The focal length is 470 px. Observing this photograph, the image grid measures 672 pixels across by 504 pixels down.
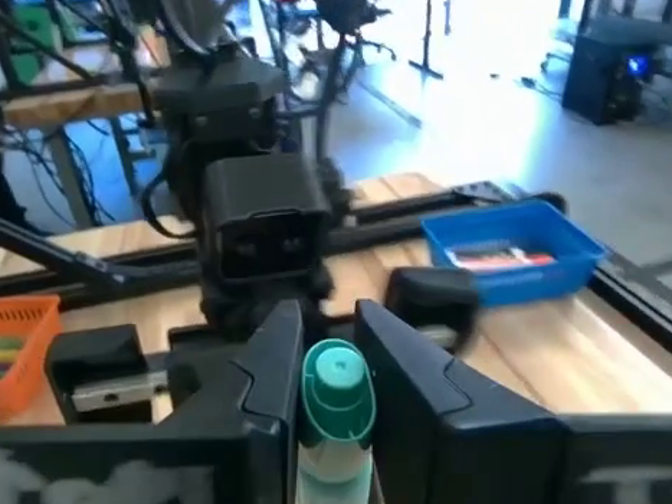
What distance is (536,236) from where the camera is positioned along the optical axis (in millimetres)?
569

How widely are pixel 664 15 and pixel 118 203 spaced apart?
3649 mm

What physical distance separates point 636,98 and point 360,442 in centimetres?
367.6

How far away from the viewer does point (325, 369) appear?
8.2 centimetres

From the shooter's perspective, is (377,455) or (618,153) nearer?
(377,455)

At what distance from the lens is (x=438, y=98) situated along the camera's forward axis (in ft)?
12.32

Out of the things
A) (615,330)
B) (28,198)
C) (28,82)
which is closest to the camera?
(615,330)

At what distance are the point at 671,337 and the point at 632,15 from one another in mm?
3800

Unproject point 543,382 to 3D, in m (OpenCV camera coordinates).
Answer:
(0.176, 0.111, 0.420)

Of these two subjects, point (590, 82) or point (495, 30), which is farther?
point (495, 30)

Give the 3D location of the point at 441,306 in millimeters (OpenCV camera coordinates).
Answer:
(46, 24, 213)

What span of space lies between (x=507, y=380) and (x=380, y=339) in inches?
14.81

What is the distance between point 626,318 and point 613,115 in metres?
3.17

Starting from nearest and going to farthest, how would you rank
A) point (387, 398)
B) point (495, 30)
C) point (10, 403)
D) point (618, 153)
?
point (387, 398)
point (10, 403)
point (618, 153)
point (495, 30)

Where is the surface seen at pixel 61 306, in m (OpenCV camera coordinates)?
(-0.314, 0.062, 0.507)

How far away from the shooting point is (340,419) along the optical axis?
0.08 m

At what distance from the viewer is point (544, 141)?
2.96m

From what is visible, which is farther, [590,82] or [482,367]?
[590,82]

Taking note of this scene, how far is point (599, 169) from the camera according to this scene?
2.64 m

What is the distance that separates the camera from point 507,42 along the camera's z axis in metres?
4.37

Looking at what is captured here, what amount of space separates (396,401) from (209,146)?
17.7 cm

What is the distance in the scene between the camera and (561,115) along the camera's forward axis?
3.32 m

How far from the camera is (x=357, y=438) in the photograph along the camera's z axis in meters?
0.08
